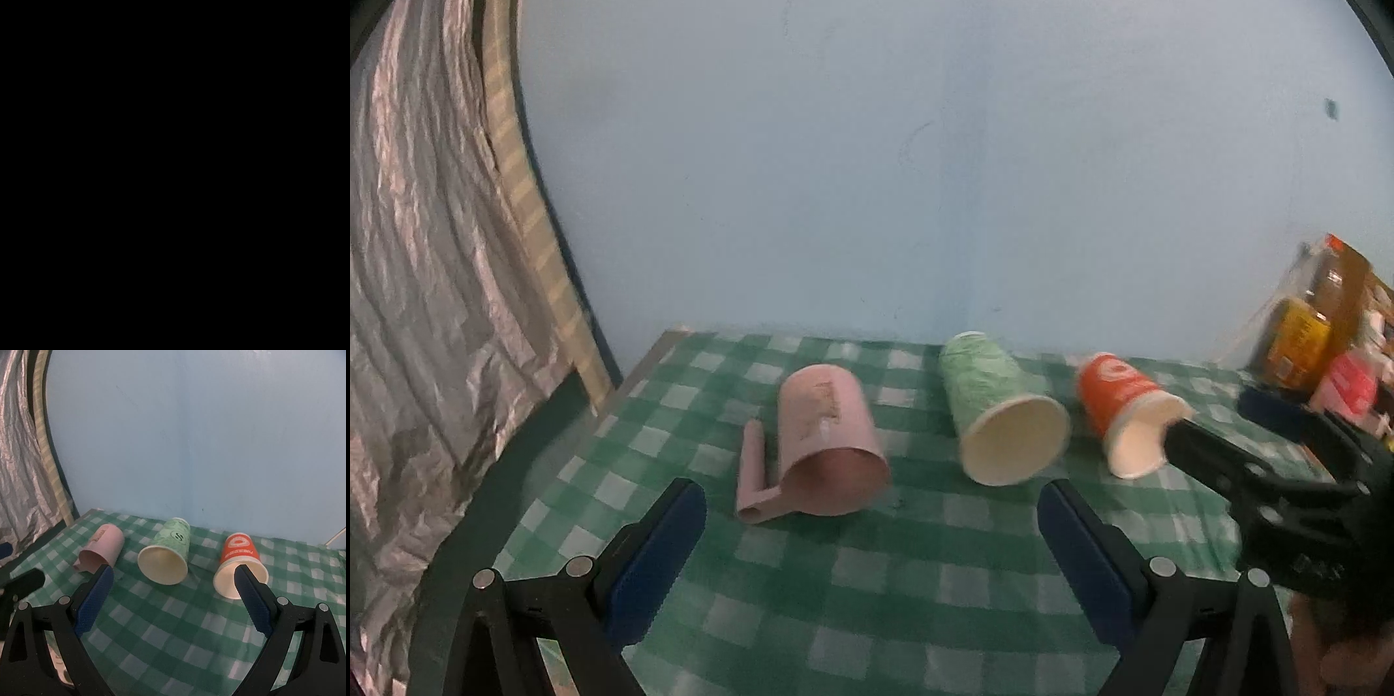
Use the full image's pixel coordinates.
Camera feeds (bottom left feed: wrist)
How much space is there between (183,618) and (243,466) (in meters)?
0.314

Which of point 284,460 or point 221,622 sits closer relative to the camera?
point 221,622

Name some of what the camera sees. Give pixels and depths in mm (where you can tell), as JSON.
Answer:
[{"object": "pink handled cup", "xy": [104, 546], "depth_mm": 284}, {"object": "orange paper cup", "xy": [239, 560], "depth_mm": 215}, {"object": "green paper cup", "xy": [167, 552]}]

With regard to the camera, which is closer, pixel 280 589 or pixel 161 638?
pixel 161 638

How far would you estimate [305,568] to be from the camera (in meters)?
0.267

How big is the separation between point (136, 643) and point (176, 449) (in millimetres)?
385

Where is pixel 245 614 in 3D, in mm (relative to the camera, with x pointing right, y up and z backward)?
(116, -147, -217)

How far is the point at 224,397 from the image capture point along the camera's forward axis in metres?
0.247

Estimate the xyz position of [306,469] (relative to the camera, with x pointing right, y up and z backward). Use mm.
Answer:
(283, 114, -252)

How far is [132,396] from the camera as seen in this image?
30.7 centimetres

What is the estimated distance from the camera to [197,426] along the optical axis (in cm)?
30.4

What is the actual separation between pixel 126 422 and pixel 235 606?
0.466 metres

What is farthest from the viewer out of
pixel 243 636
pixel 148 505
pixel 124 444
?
pixel 148 505

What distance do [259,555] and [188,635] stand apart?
22.9cm

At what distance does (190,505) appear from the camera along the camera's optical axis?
414mm

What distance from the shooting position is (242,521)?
15.05 inches

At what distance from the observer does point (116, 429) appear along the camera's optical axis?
14.68 inches

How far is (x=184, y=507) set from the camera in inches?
16.70
